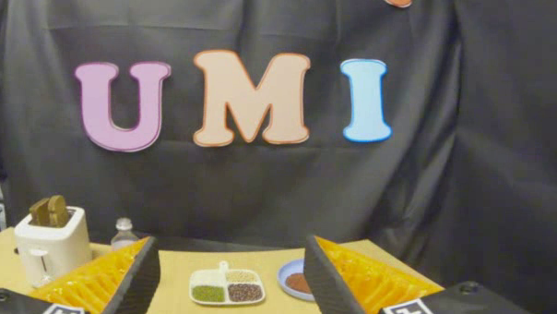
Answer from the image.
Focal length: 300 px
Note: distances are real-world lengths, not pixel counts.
est. distance the point at (65, 247) to the point at (37, 19) - 854 millimeters
the point at (63, 267) camera depth - 436 millimeters
camera range to the point at (309, 35) - 900 millimeters
measured distance the point at (63, 267) to the point at (309, 35) - 985 millimeters
